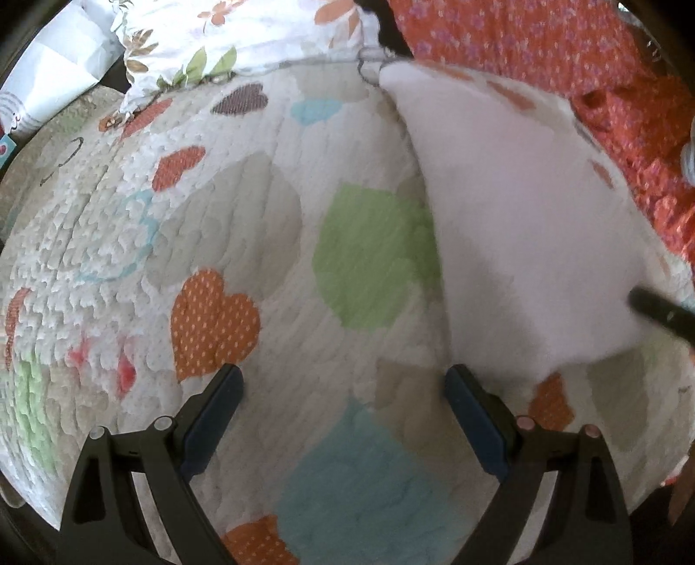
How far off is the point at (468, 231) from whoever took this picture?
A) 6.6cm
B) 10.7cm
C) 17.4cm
B)
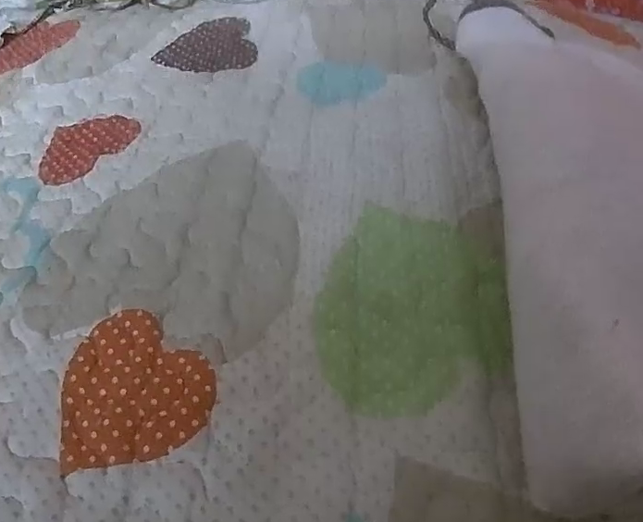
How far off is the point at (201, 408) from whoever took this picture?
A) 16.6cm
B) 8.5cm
A)
